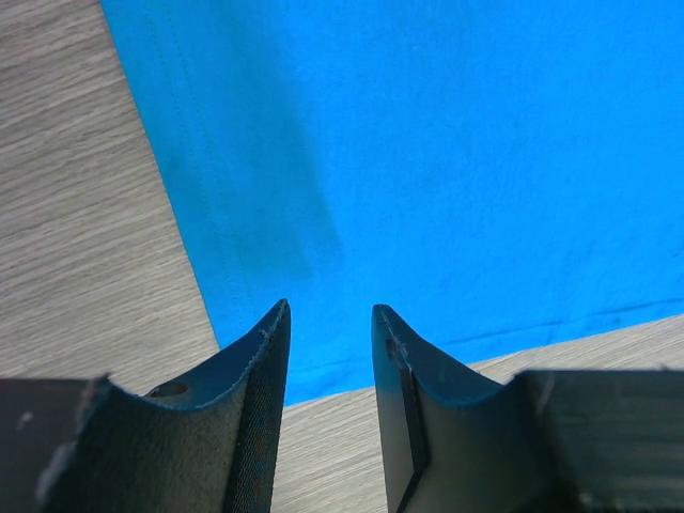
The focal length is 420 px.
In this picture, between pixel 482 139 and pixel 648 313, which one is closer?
pixel 482 139

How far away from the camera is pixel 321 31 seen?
15.3 centimetres

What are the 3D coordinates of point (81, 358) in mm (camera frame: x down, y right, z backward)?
(45, -118, -187)

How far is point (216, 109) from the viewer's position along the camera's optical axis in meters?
0.157

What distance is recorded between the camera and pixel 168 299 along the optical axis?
183mm

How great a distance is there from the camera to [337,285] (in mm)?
194

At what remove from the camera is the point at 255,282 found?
0.613ft

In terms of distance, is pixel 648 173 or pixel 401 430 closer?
pixel 401 430

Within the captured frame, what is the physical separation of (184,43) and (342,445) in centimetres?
20.7

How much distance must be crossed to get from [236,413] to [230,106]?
0.125m

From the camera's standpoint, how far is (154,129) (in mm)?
156

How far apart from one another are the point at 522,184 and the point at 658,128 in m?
0.068

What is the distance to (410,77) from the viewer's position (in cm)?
16.4

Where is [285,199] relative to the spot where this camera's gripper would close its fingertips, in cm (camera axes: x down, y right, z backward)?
(-4.3, -2.0, -2.5)

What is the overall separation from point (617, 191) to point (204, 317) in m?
0.203

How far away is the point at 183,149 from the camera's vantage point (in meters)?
0.160

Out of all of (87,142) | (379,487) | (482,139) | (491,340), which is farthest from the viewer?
(379,487)

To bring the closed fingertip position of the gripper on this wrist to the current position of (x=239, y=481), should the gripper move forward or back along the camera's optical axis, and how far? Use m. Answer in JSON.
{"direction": "back", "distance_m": 0.080}

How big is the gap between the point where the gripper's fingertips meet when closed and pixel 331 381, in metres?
0.077

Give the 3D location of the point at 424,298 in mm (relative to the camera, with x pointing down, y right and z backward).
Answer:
(19, 40, -204)

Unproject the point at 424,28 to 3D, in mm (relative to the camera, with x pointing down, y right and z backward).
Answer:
(-88, 31, -158)

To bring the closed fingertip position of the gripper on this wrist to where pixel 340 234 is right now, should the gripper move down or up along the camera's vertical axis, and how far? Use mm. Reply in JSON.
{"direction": "up", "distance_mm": 29}

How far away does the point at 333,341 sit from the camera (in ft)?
0.672

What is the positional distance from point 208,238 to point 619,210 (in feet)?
0.635

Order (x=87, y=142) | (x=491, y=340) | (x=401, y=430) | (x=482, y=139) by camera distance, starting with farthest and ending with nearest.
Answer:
(x=491, y=340) > (x=482, y=139) > (x=87, y=142) > (x=401, y=430)

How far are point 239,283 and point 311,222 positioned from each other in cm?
4.2
